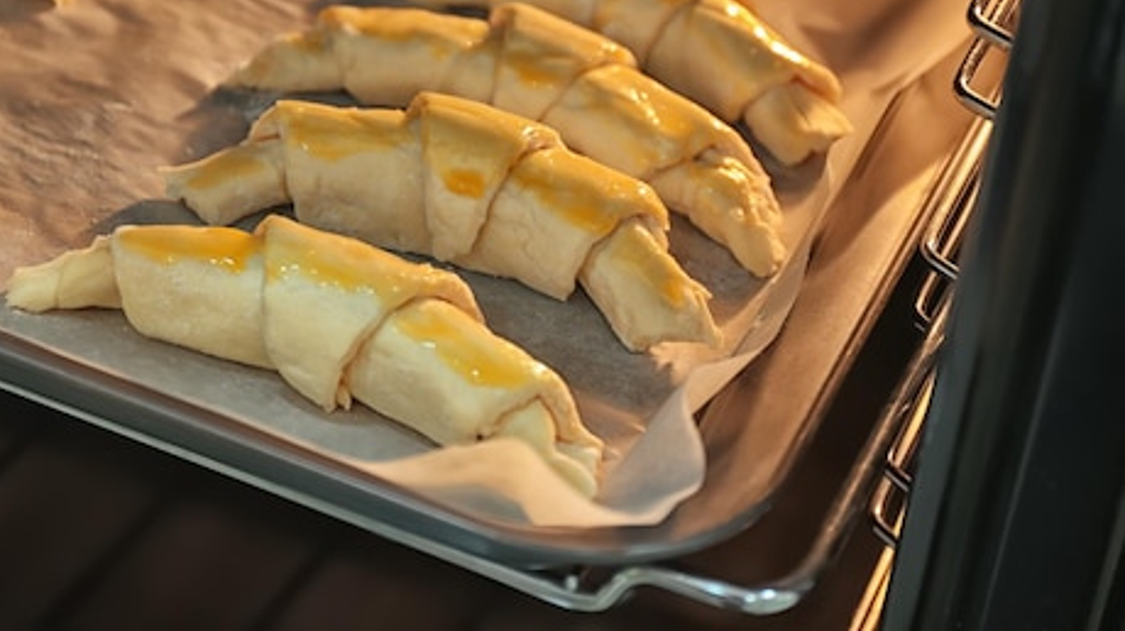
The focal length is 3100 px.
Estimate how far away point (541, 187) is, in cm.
72.3
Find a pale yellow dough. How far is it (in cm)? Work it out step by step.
Pixel: (326, 328)
Edge pixels: (18, 270), (600, 441)
Size in the image = sqrt((600 - 18)^2 + (441 - 270)^2) = 607 px
True size ≈ 13.5 cm
Distance from the camera = focal length * true size / size in the image = 3100 * 13.5 / 607 = 68.9 cm
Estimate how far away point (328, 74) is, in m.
0.788
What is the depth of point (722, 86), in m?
0.779
